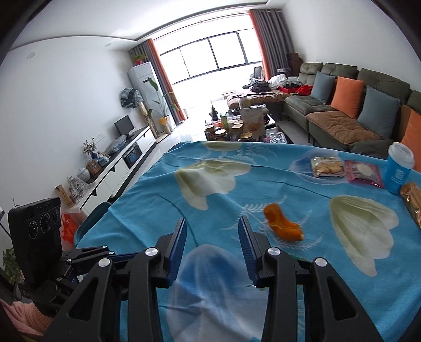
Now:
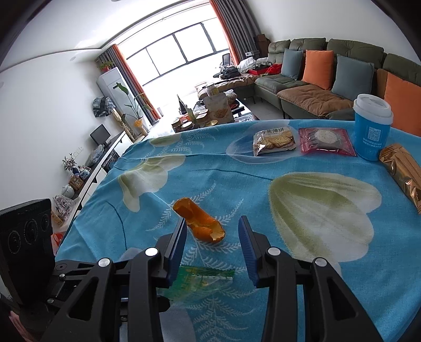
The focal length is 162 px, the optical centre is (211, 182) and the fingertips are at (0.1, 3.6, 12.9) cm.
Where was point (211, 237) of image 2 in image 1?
[301, 237]
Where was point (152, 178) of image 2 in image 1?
[218, 180]
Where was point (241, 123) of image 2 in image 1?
[300, 146]
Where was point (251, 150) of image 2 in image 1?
[311, 171]
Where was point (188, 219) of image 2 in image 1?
[271, 222]
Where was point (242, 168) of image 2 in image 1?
[306, 185]
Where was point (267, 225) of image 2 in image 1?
[330, 230]
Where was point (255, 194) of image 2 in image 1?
[320, 208]
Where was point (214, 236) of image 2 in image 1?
[300, 236]
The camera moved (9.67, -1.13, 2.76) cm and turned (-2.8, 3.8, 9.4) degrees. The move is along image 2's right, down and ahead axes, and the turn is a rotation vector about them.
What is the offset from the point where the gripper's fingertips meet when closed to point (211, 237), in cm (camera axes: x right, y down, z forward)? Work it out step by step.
In image 1: (301, 237)
Lens distortion: too large to triangulate
Depth by eye ≈ 14.1 cm
Right of the camera ≈ -0.1 cm
Down from the camera ≈ 5.0 cm
From the fingertips = (right, down, depth) − fingertips = (-0.1, 5.0, 14.1) − (0.1, 3.6, 12.9) = (-0.2, 1.4, 1.2) cm
Would closing now pinch that exact spot? maybe
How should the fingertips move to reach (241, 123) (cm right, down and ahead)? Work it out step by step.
In image 1: (300, 146)
Lens distortion: too large to triangulate
Depth by eye ≈ 28.1 cm
Right of the camera ≈ 5.4 cm
Down from the camera ≈ -10.8 cm
From the fingertips = (right, down, depth) − fingertips = (5.4, -10.8, 28.1) − (0.1, 3.6, 12.9) = (5.3, -14.4, 15.2) cm
Would closing now pinch that exact spot? no
